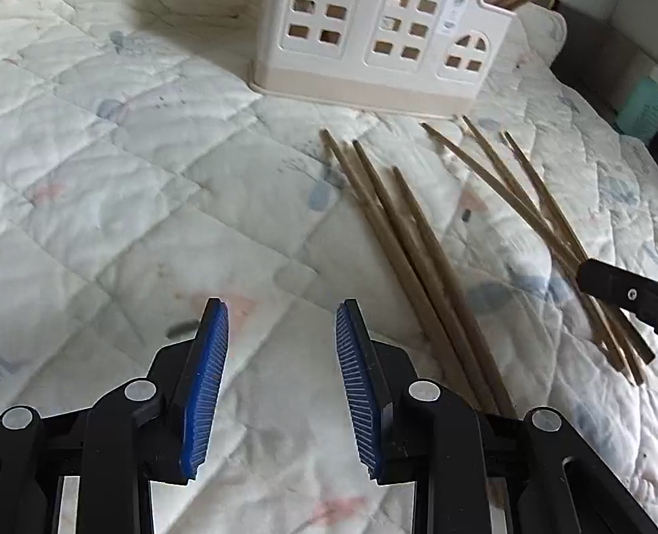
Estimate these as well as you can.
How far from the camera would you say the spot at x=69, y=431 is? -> Maybe 6.6 centimetres.
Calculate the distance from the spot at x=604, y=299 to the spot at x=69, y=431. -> 22.6 centimetres
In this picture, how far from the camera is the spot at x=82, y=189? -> Around 18.8 centimetres.
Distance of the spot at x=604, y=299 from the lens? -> Estimated at 18.3 centimetres.
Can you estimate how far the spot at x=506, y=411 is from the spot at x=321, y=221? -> Straight line: 13.4 centimetres.
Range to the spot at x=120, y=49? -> That's 28.1 centimetres.
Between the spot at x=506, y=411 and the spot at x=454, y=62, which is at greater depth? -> The spot at x=454, y=62 is the more distant one.
